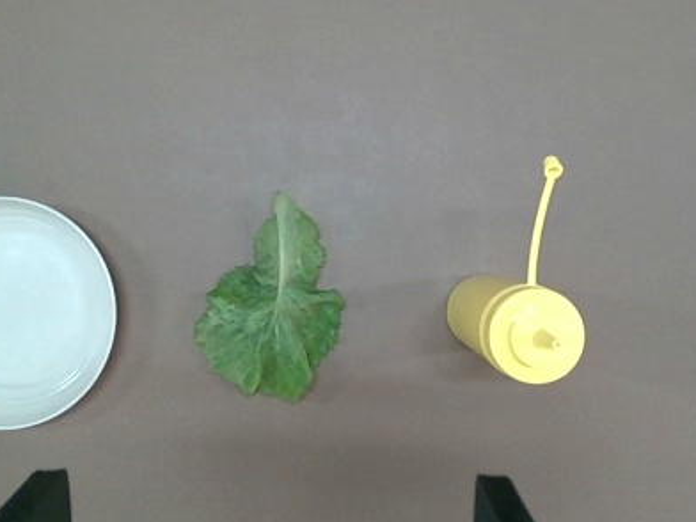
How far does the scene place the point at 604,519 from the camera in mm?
610

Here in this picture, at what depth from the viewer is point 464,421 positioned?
60.6cm

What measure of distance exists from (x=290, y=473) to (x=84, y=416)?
18.8 centimetres

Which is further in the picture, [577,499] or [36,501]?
[577,499]

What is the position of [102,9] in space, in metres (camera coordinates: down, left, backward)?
(-0.221, 0.217, -0.589)

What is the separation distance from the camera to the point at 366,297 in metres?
0.601

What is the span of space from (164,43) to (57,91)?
10.3cm

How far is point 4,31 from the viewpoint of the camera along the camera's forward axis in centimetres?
58.7

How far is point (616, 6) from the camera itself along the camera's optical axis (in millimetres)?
599

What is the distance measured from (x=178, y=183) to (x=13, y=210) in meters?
0.142

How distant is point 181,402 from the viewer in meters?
0.600

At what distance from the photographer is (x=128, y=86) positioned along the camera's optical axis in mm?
591

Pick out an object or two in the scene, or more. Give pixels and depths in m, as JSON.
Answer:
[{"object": "cream-white plate", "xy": [0, 313], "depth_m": 0.586}, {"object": "green lettuce leaf", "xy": [272, 320], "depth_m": 0.579}, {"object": "yellow squeeze bottle", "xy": [519, 329], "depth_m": 0.433}]

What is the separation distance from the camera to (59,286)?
587 millimetres

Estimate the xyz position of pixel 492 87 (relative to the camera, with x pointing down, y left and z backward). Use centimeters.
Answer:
(-15.1, -12.5, -59.8)

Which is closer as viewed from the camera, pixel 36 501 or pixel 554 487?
pixel 36 501

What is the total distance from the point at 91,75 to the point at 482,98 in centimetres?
34.2
